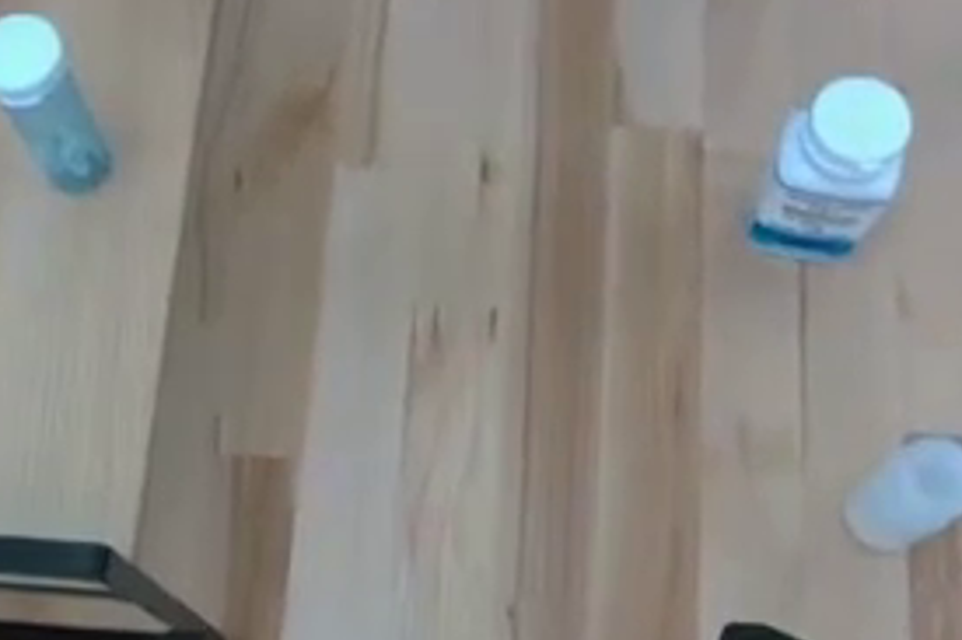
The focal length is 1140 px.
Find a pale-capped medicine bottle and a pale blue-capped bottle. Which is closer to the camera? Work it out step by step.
Pale-capped medicine bottle: at (841, 155), depth ≈ 44.3 cm
Pale blue-capped bottle: at (22, 71), depth ≈ 32.6 cm
Comparison: 32.6 < 44.3
Closer: pale blue-capped bottle
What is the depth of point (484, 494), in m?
0.50
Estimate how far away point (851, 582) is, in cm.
47.9
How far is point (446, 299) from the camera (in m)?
0.52
